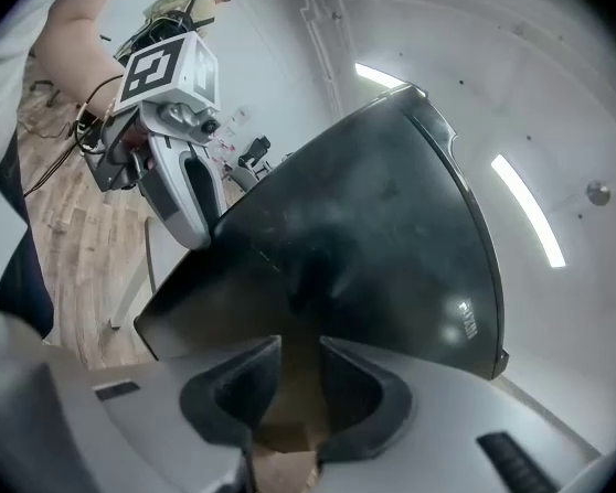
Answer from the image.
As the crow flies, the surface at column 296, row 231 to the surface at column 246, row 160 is 408 cm.
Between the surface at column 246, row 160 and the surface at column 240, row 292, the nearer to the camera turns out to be the surface at column 240, row 292.
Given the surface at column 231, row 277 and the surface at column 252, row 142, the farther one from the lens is the surface at column 252, row 142.
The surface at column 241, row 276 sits 14 cm from the camera.
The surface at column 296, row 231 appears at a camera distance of 14 cm.
